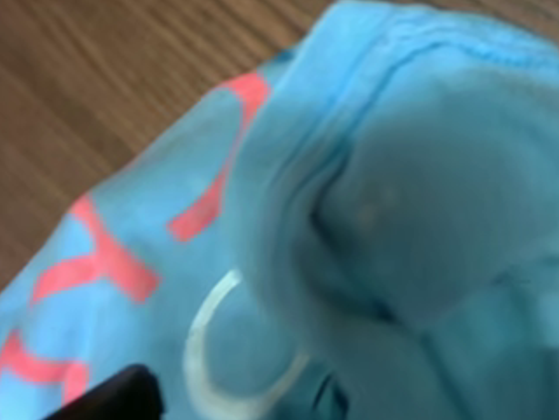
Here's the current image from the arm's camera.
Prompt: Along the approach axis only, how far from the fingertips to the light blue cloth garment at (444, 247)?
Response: 23 millimetres.

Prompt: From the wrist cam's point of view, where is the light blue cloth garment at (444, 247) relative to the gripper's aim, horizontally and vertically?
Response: Right: 16 millimetres and up: 16 millimetres.

